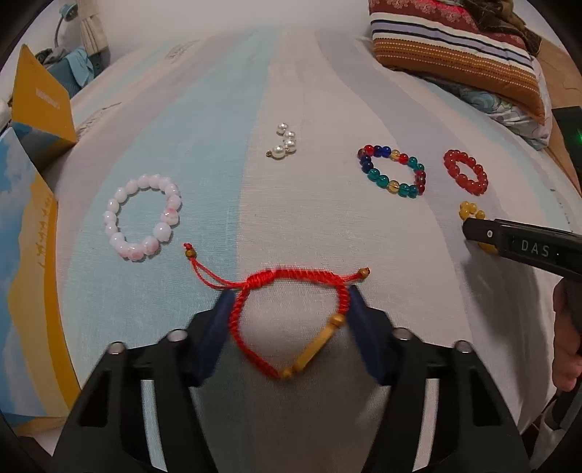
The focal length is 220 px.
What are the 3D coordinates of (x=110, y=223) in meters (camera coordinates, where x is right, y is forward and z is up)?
(-0.134, 0.128, 0.011)

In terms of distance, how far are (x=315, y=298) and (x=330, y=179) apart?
9.4 centimetres

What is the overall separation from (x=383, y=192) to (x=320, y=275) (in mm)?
91

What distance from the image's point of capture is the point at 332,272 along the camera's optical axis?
0.406 ft

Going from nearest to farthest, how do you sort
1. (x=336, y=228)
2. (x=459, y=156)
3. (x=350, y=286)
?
(x=350, y=286), (x=336, y=228), (x=459, y=156)

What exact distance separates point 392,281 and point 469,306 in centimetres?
6.8

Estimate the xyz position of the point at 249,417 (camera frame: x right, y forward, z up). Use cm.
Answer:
(-1.9, 8.2, -8.6)

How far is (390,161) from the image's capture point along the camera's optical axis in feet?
0.608

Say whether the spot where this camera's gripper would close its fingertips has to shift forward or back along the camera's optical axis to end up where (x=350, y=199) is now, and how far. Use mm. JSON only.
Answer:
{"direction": "forward", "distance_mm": 24}

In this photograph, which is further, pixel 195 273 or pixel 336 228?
pixel 336 228

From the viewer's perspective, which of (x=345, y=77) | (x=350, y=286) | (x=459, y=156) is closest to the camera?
(x=350, y=286)

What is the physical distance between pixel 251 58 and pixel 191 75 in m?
0.170

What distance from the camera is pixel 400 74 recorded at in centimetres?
47.6

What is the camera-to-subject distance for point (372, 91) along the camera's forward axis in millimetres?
318

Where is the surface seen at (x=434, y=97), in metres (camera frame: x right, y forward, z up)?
(0.357, 0.381, 0.348)

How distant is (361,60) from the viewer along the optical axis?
49.5 centimetres

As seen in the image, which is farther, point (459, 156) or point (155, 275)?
point (459, 156)

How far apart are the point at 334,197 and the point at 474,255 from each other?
0.416 ft

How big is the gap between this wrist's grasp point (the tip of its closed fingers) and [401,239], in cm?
8.5

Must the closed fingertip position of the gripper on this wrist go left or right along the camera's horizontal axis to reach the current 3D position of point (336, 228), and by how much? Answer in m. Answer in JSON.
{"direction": "right", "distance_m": 0.030}

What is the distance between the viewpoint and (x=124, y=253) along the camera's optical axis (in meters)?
0.120

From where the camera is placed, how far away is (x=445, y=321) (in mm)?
109

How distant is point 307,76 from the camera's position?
340 millimetres

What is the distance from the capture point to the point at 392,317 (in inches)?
4.37

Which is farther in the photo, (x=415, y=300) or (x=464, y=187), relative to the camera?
(x=464, y=187)

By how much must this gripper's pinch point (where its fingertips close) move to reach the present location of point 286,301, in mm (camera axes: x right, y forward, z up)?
(-1, -16, 2)

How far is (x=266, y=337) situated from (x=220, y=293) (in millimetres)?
32
